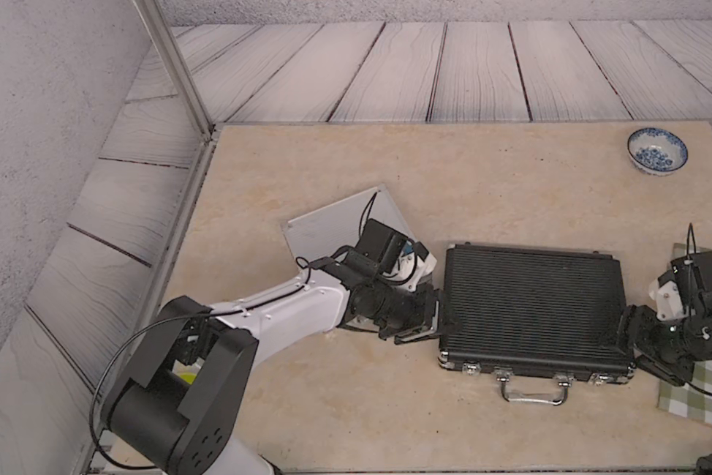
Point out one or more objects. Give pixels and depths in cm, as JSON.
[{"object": "blue white porcelain bowl", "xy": [659, 152], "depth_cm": 115.7}]
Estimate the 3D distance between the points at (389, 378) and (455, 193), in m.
0.390
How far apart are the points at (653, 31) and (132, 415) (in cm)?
104.5
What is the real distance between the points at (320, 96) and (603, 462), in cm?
87.8
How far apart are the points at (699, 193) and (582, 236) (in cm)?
27.0
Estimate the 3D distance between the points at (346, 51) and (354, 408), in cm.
66.9
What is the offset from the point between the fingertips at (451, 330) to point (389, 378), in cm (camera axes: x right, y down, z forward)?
-9.8, 8.3, 2.2
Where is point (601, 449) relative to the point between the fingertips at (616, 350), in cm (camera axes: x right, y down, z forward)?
-3.1, 13.5, -2.8
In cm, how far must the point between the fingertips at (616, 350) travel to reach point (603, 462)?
15.5
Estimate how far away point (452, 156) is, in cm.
118.5
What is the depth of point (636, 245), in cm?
103.1
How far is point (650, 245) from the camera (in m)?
1.030
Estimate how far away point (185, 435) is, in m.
0.444
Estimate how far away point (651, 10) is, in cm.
106.2
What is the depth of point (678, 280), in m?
0.706
